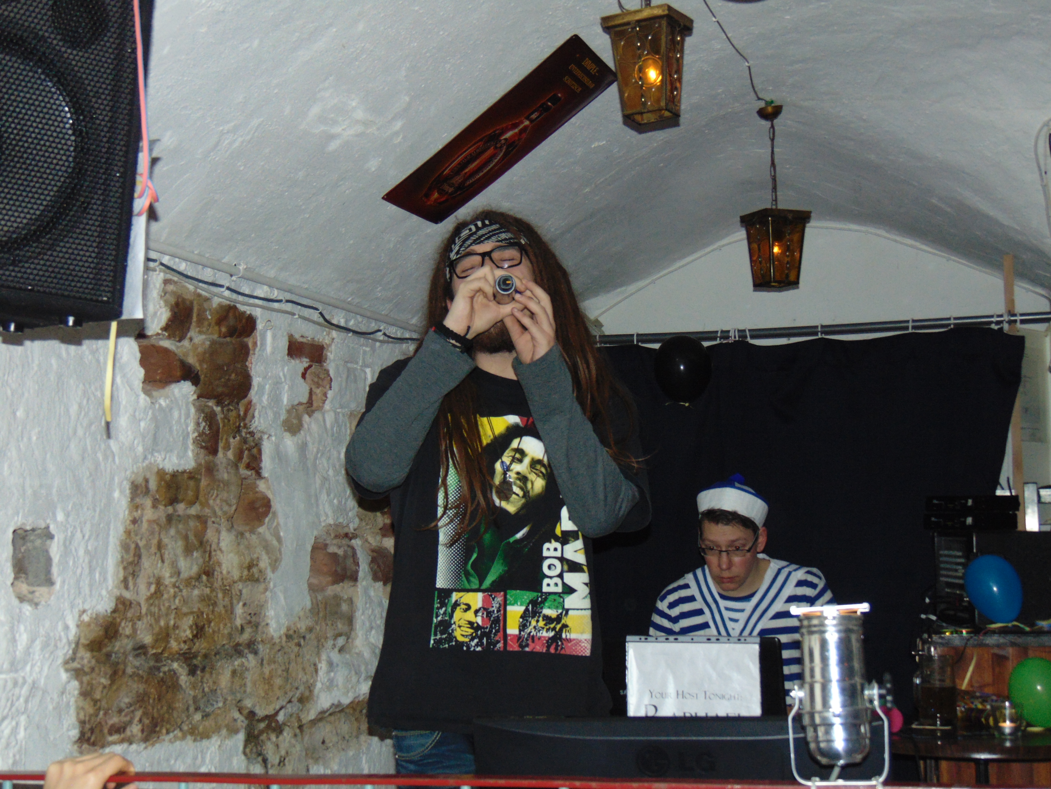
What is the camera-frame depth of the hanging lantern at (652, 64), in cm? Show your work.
Edges: (647, 6), (647, 124)
Actual span across the view: about 23.8 cm
Span in the image = 124 - 6 = 118 px
Focal length: about 1820 px
Distance from the camera = focal length * actual span / span in the image = 1820 * 23.8 / 118 = 367.1 cm
